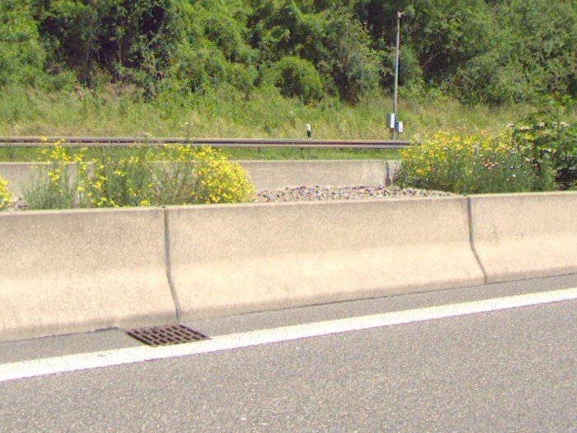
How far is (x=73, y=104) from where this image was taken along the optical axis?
3005 cm

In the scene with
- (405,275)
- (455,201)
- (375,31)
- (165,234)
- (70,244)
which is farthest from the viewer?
(375,31)

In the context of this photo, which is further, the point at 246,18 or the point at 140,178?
the point at 246,18

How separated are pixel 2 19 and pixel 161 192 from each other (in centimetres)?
2617

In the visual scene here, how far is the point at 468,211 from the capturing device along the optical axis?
8.58 m

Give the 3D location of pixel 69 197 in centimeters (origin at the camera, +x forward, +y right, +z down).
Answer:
(701, -193, -15)

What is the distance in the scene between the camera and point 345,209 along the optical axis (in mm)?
7533

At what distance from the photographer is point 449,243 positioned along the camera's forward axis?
8335 mm

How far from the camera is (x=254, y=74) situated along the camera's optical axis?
39.6 meters

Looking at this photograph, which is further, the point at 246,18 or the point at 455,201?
the point at 246,18

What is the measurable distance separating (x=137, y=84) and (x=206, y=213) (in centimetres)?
3117

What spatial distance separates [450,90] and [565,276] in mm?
41804

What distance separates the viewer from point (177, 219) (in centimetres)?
644

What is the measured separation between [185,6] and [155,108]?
387 inches

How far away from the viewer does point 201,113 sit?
33543 mm

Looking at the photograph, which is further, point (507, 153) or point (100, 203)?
point (507, 153)

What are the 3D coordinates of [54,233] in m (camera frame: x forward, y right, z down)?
(5.79, -1.70, 0.12)

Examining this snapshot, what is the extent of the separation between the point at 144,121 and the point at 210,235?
2532 cm

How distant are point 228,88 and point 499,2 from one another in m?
22.3

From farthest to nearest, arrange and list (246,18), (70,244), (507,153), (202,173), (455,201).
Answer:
(246,18) > (507,153) > (455,201) > (202,173) > (70,244)

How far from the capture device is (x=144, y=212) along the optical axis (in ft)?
20.5

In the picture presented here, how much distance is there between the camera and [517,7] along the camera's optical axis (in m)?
56.4

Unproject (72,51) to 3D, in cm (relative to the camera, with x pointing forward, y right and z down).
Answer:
(3766, -1038, -756)
